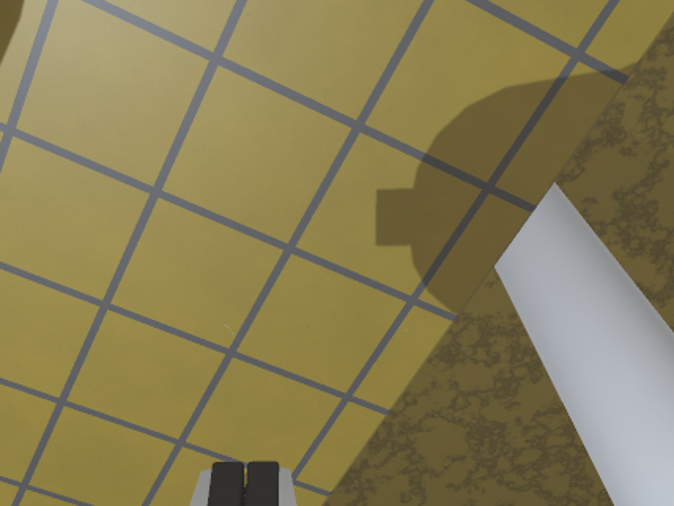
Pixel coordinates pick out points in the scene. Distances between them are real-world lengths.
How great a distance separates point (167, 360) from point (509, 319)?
1.236m

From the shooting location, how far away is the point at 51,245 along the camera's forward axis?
260 millimetres

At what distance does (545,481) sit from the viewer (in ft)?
5.500

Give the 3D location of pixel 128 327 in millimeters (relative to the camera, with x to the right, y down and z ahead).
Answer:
(-77, 27, 279)

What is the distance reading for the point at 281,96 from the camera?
24.1cm

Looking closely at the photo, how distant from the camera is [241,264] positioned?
270 millimetres

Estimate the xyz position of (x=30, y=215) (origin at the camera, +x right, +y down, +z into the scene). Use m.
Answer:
(-0.104, -0.013, 0.254)

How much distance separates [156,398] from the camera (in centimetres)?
29.7

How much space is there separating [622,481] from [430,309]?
0.791 feet

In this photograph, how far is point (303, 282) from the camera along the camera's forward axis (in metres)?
0.275

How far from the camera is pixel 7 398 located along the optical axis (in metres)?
0.291

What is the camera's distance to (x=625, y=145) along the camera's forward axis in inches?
51.24

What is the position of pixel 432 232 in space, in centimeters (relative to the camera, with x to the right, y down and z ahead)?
(3.3, -0.7, 26.9)

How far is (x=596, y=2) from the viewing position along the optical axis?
9.23 inches
